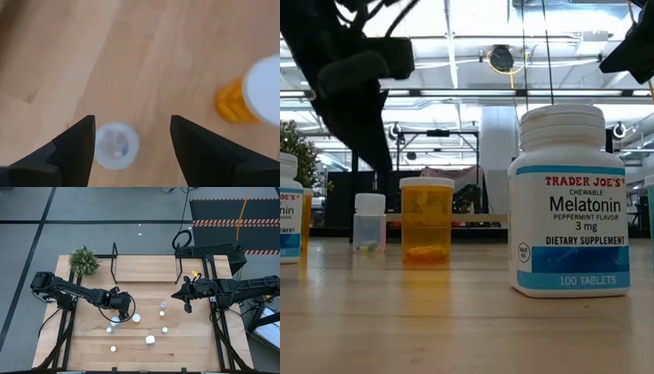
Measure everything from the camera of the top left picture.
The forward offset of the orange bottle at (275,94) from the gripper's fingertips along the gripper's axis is 1.5 centimetres.
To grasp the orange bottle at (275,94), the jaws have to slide right.
